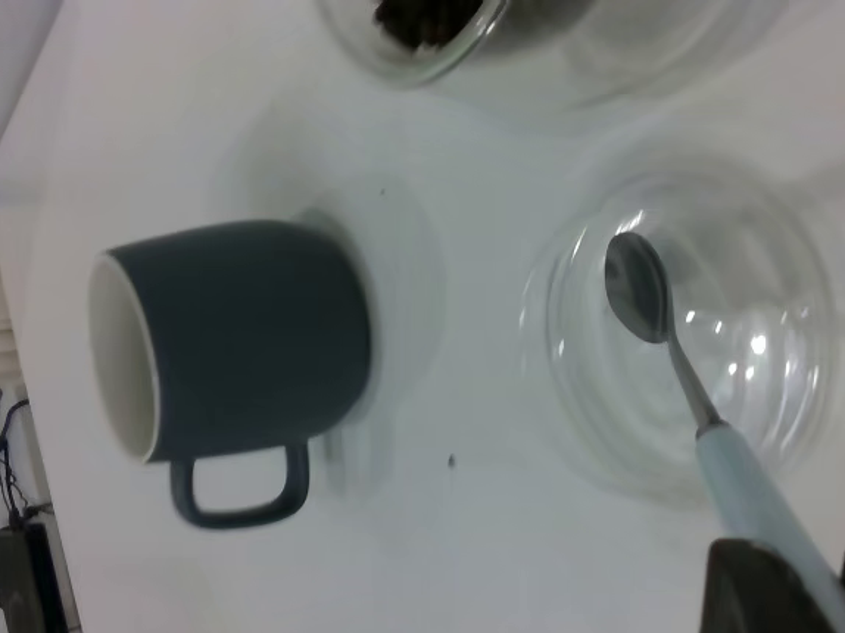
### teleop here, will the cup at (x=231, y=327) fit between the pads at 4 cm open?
no

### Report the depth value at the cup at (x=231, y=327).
32 cm

